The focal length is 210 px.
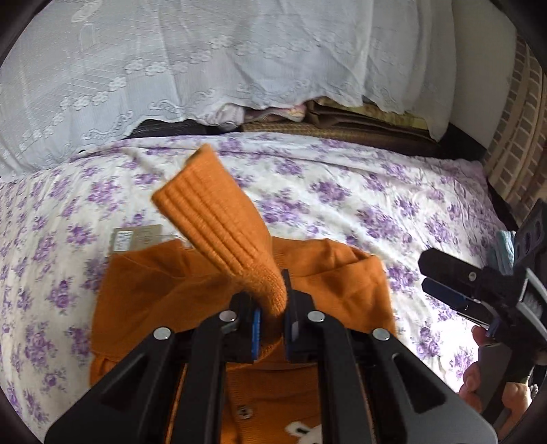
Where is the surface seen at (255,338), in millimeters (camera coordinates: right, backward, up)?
(-5, -69, -42)

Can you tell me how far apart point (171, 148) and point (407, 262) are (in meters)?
0.45

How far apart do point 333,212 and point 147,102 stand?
497 mm

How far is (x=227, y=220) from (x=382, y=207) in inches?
12.57

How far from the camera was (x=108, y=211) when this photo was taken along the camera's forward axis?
0.873ft

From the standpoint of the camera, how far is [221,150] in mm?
353

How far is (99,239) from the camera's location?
23.6 centimetres

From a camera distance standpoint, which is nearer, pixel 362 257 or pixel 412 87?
pixel 362 257

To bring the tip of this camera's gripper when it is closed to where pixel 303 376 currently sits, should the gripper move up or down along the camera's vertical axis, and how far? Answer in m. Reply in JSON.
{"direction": "down", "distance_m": 0.101}

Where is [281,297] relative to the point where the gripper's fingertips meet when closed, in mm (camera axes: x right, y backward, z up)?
(5, 46, 4)

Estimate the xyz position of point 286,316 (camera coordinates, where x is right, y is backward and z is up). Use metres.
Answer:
(0.007, -0.081, -0.038)

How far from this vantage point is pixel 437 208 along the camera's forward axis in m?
0.33

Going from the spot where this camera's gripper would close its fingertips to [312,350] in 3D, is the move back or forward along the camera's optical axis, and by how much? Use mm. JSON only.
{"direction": "back", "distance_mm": 66}

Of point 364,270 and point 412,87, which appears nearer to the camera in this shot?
point 364,270

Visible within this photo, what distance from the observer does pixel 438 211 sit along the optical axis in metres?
0.33

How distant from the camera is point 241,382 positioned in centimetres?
14.0

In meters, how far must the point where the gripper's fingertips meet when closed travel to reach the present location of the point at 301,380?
0.11

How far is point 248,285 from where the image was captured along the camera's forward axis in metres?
0.08

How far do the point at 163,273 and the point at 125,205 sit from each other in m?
0.16

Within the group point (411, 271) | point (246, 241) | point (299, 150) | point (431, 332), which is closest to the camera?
point (246, 241)

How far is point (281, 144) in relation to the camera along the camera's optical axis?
351mm

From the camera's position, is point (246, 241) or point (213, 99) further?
point (213, 99)

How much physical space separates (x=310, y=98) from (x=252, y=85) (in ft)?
0.46

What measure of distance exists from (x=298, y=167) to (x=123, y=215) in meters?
0.29

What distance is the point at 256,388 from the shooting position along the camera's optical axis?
5.47 inches

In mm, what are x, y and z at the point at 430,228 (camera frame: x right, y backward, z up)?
(296, -306, -9)

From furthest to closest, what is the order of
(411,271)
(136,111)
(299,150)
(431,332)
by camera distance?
(136,111) > (299,150) > (411,271) > (431,332)
